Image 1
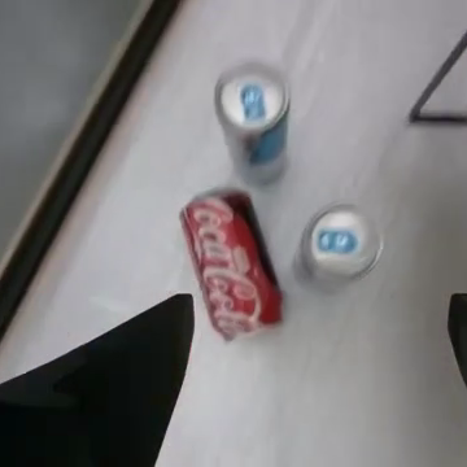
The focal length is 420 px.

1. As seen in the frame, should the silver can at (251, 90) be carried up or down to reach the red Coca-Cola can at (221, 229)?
Down
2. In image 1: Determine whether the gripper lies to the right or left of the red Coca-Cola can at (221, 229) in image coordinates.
Right
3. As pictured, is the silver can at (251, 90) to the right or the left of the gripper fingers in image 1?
Left
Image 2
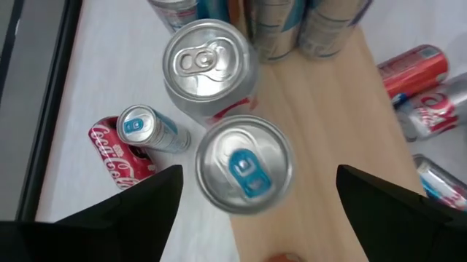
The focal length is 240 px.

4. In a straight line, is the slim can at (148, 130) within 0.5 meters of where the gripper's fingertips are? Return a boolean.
True
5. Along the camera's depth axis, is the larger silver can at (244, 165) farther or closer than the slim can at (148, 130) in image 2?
Closer
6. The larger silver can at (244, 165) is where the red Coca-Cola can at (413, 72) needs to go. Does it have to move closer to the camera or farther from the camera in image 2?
Closer
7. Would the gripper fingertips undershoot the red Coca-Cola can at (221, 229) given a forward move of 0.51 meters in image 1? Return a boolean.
False
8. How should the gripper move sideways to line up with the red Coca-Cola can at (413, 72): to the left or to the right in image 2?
Right
